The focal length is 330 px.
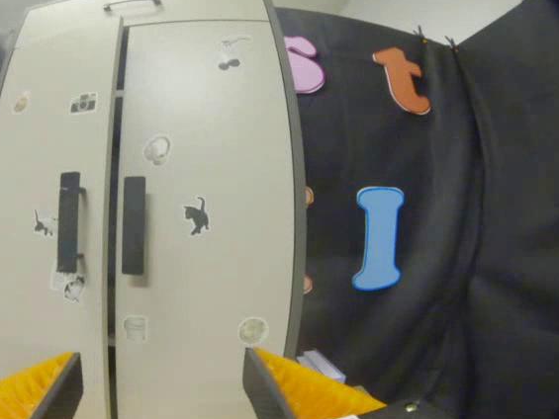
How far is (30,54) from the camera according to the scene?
1.284 feet

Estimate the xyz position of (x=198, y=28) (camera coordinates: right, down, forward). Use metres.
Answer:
(-0.108, -0.364, 0.464)

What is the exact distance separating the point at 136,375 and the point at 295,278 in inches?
11.40

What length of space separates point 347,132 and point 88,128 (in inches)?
26.68

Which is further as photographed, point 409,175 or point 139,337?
point 409,175

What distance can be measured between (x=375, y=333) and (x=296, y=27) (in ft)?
3.49

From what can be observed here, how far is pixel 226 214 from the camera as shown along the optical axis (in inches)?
16.95

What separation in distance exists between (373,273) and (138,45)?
2.732ft

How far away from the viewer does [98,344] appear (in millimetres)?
356

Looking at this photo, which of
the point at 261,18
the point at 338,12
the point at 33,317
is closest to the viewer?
the point at 33,317

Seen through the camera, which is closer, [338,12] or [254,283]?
[254,283]

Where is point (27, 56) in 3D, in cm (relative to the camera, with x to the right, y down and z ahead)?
(-42.9, -34.9, 38.9)

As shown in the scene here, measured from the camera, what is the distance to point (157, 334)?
1.295ft

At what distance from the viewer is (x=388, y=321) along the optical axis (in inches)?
34.71

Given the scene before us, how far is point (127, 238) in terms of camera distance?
38.6cm

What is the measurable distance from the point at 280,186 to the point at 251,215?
0.06 m

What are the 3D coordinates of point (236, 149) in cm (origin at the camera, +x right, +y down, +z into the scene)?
(-5.7, -9.6, 44.4)

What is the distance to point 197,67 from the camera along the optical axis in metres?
0.45

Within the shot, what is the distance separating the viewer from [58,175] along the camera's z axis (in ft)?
1.23

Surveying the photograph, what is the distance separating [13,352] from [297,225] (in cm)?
51.2

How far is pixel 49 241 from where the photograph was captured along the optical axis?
0.36 meters

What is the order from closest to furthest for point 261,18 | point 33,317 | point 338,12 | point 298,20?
point 33,317 → point 261,18 → point 298,20 → point 338,12

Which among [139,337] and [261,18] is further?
[261,18]
